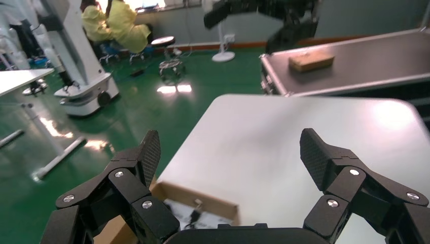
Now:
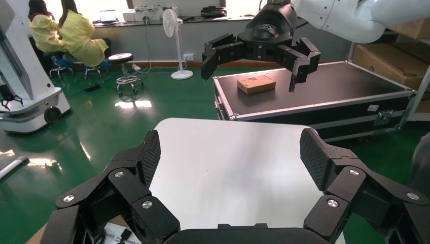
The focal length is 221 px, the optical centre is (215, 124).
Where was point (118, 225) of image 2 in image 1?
[184, 205]
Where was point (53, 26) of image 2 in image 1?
[101, 16]
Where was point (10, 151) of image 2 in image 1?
[70, 133]
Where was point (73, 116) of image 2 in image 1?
[121, 100]
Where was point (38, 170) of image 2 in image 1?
[94, 150]
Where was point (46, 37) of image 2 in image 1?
[95, 27]
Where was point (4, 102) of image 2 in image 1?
[65, 88]
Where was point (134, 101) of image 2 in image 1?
[176, 85]
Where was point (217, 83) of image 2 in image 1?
[265, 61]
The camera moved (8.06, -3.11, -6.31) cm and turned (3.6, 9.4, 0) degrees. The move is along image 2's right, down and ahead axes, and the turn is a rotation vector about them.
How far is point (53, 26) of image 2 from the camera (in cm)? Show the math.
Match in image 1: (101, 16)
Lens distortion: small
Without the rotation = (101, 16) rotated by (-3.6, -9.4, 0) degrees = (55, 22)
Parallax in y = 22 - 26 = -4 px, too small to triangulate
Estimated depth ≈ 332.5 cm
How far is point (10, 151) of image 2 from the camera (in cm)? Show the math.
Match in image 1: (70, 133)
Lens distortion: small
Without the rotation = (70, 133) rotated by (-3.6, -9.4, 0) degrees = (10, 149)
Parallax in y = 149 - 151 = -2 px, too small to triangulate
Estimated depth ≈ 199.7 cm
